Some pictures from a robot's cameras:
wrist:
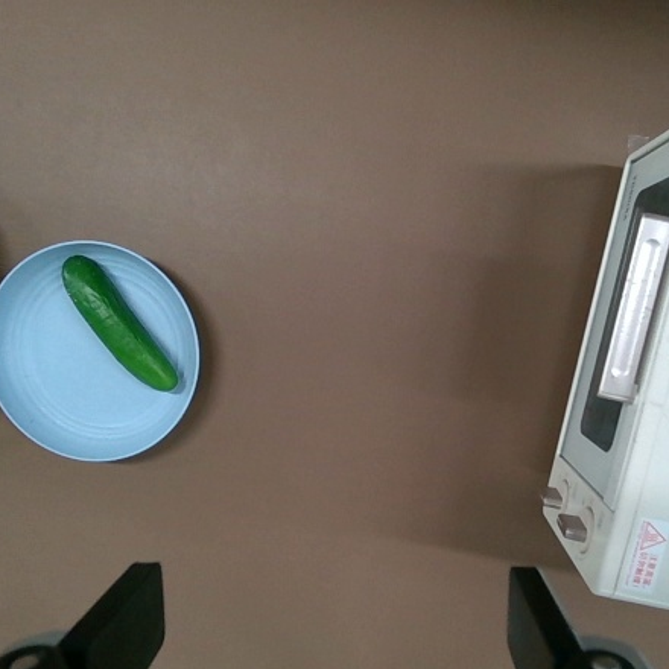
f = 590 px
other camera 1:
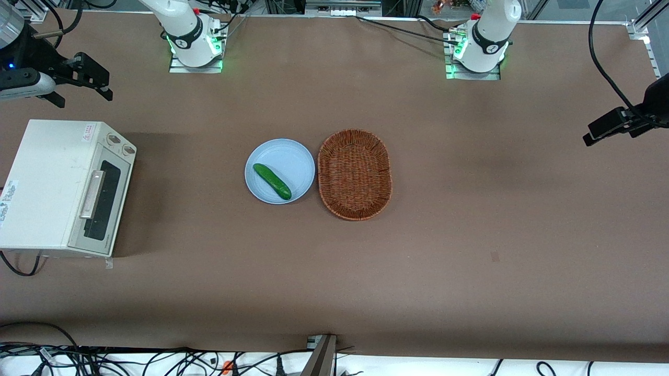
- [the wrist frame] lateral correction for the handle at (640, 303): right
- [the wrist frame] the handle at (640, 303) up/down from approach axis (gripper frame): up by 6.4 cm
